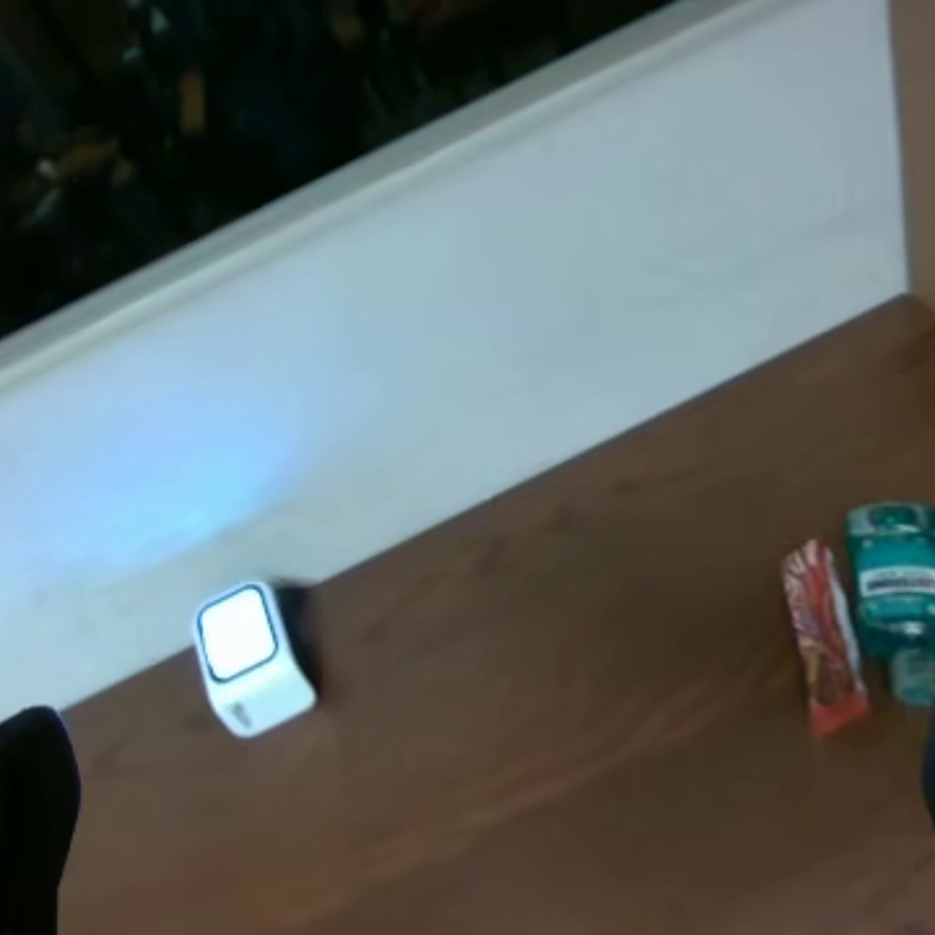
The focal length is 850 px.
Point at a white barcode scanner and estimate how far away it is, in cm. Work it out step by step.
Pixel: (261, 692)
Opposite edges: (222, 595), (274, 725)
Size in the image = sqrt((274 - 222)**2 + (725 - 595)**2) = 140 px
Actual size ~ 13.9 cm
Depth = focal length * actual size / size in the image = 850 * 13.9 / 140 = 84.4 cm
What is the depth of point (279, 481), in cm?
84.0
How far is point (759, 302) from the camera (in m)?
0.888
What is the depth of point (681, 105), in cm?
73.7
